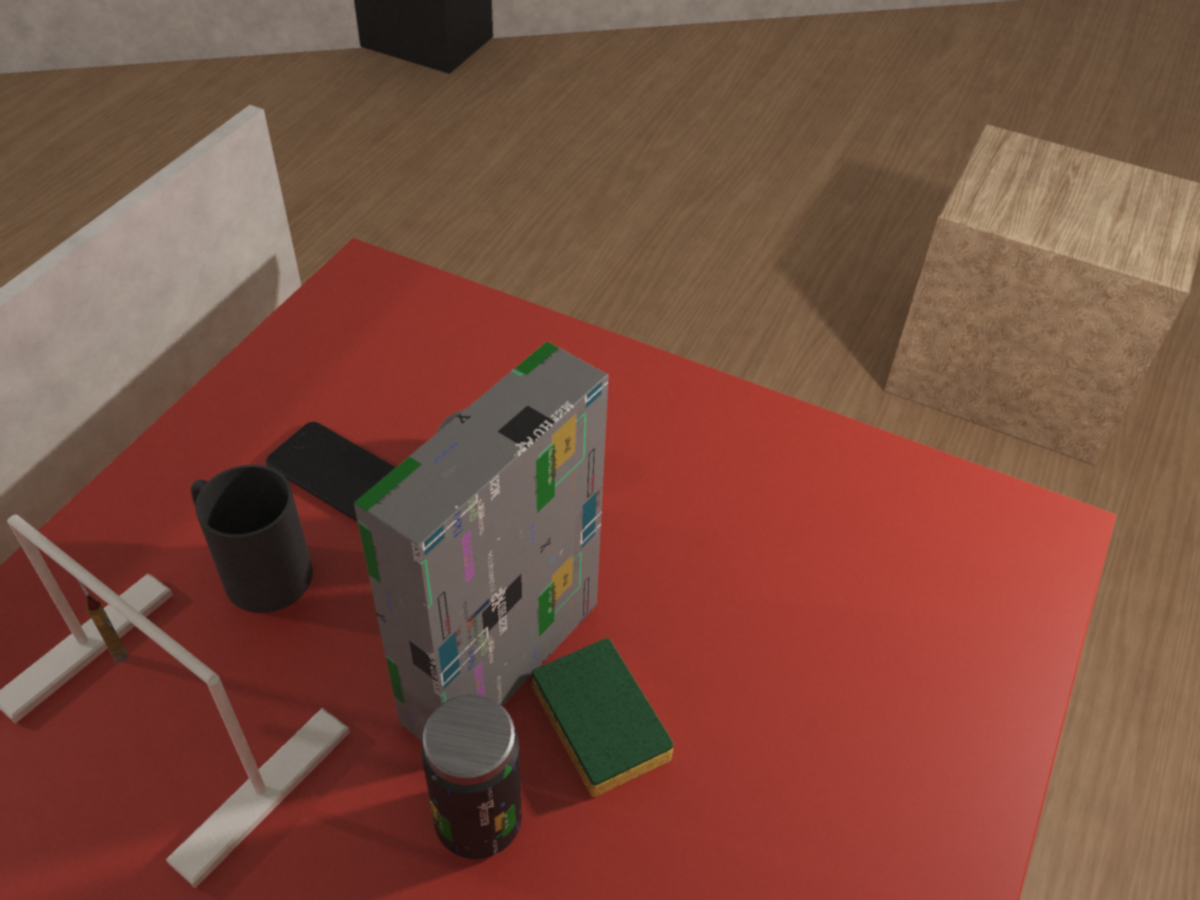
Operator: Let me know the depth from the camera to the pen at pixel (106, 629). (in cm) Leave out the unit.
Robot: 86.6
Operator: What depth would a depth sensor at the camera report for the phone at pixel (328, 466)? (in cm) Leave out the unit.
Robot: 110.8
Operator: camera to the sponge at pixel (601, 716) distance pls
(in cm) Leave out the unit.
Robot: 91.5
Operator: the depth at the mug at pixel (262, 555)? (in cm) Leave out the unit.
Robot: 94.4
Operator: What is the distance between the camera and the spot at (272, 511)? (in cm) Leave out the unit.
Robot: 101.5
